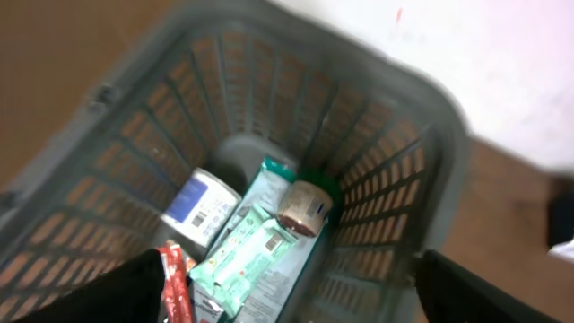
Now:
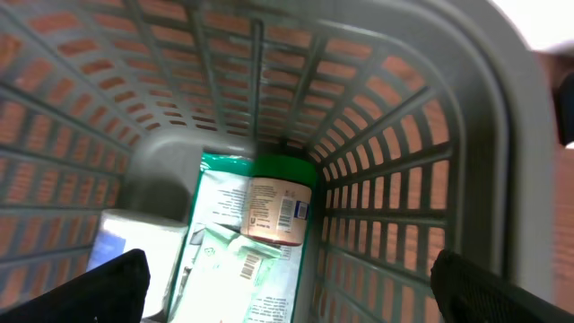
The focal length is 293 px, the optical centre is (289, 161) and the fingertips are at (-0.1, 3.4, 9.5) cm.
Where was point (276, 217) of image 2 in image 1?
[305, 208]
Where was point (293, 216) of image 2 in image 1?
[317, 211]
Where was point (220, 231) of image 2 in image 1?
[260, 212]
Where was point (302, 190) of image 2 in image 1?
[328, 199]
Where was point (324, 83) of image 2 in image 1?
[363, 128]
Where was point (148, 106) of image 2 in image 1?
[246, 114]
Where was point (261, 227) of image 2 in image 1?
[293, 211]
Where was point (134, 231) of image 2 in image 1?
[214, 184]
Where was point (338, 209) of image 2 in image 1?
[347, 225]
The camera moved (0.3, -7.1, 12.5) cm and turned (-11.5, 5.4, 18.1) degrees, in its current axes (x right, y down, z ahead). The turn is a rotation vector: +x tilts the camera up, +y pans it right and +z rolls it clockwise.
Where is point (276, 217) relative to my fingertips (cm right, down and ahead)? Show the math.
Match in image 1: (305, 208)
Lens distortion: small
Corrected for the turn = (305, 208) rotated by (11.5, -5.4, -18.1) degrees = (282, 147)
Disparity in y = 147 - 217 = -70 px
Pixels from centre = 147 - 161 = -14 px
Depth = (focal length · move down - pixels from centre · move ahead) / disparity = (293 · (-7.1) - (-14) · 12.5) / (-70) = (-2080.3 - (-175)) / (-70) = -1905.3 / (-70) = 27.2 cm
Right of the camera = (x - centre x) · depth / focal length = (276 - 289) · 27.2 / 293 = -1.2 cm
Down from the camera = (y - centre y) · depth / focal length = (217 - 161) · 27.2 / 293 = 5.2 cm
Offset = (right, down, depth) - fingertips = (-1.2, 5.2, 27.2) - (-0.1, 3.4, 9.5) = (-1.1, 1.8, 17.7) cm
Between the fingers? no
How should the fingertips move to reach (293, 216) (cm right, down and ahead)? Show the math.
Match in image 1: (317, 211)
Lens distortion: small
Corrected for the turn = (317, 211) rotated by (11.5, -5.4, -18.1) degrees = (294, 146)
Disparity in y = 146 - 216 = -70 px
Pixels from centre = 146 - 161 = -15 px
Depth = (focal length · move down - pixels from centre · move ahead) / disparity = (293 · (-7.1) - (-15) · 12.5) / (-70) = (-2080.3 - (-187.5)) / (-70) = -1892.8 / (-70) = 27.0 cm
Right of the camera = (x - centre x) · depth / focal length = (293 - 289) · 27.0 / 293 = 0.4 cm
Down from the camera = (y - centre y) · depth / focal length = (216 - 161) · 27.0 / 293 = 5.1 cm
Offset = (right, down, depth) - fingertips = (0.4, 5.1, 27.0) - (-0.1, 3.4, 9.5) = (0.5, 1.7, 17.5) cm
Between the fingers? no
